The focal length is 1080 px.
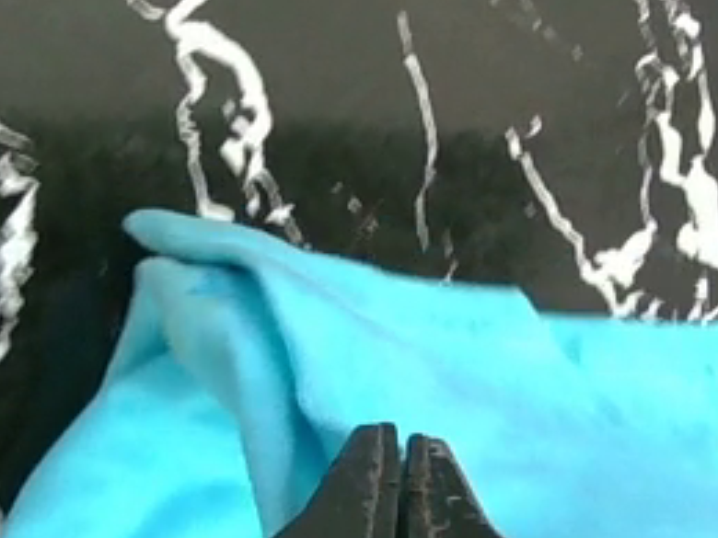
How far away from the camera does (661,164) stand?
0.286 m

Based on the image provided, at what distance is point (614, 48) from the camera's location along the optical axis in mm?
282

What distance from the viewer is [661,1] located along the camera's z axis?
0.290 m

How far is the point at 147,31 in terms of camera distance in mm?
224

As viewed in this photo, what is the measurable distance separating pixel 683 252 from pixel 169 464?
0.154 m

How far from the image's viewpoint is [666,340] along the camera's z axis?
0.268 m

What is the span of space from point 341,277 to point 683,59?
0.426 ft

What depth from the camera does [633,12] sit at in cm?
28.5

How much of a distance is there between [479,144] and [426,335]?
0.184 ft

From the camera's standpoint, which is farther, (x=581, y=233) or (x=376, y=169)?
(x=581, y=233)

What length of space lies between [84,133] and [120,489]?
0.230ft

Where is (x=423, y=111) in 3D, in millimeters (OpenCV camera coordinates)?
(15, -36, 253)

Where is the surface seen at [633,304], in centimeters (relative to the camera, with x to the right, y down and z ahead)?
(7.2, 1.0, 27.9)

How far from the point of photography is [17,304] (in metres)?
0.209

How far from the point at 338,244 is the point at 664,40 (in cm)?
11.4

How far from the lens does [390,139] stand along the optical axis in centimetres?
24.9

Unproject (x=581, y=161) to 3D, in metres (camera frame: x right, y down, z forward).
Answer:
(0.057, -0.027, 0.274)

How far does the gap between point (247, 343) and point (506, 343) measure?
6.9cm

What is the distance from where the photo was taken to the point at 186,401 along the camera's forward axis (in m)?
0.212
